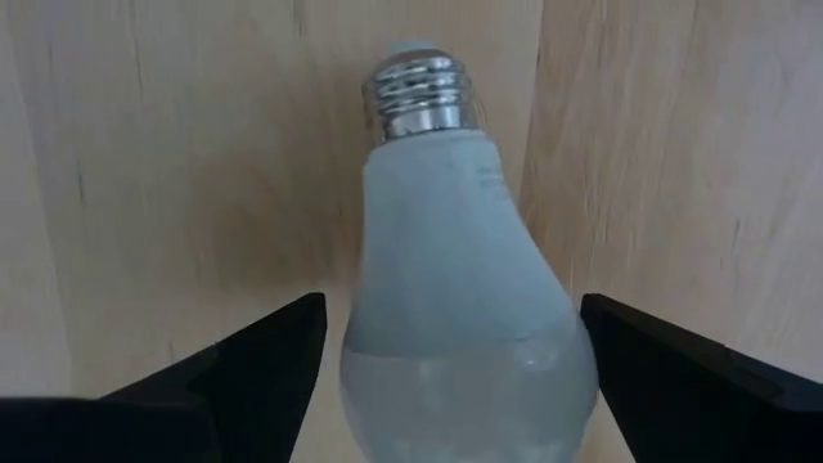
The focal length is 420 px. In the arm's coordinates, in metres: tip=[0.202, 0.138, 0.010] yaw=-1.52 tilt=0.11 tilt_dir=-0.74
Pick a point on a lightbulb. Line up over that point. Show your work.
Lightbulb: at (458, 296)
Spot straight below the gripper: (454, 305)
Error right in the picture ≈ -0.005 m
Error up in the picture ≈ 0.015 m
Picture right, in the arm's axes = (cos(yaw), sin(yaw)) = (cos(-1.52), sin(-1.52)) = (0.051, -0.999)
Picture up, in the arm's axes = (-sin(yaw), cos(yaw)) = (0.999, 0.051)
Move = error right × picture right + error up × picture up = -0.005 × (0.051, -0.999) + 0.015 × (0.999, 0.051) = (0.015, 0.006) m
Goal = tip + move = (0.202, 0.138) + (0.015, 0.006) = (0.217, 0.144) m
Length of the move = √(0.015² + 0.006²) = 0.016 m
Lined up already (within 0.02 m)? 0.016 < 0.02, so yes
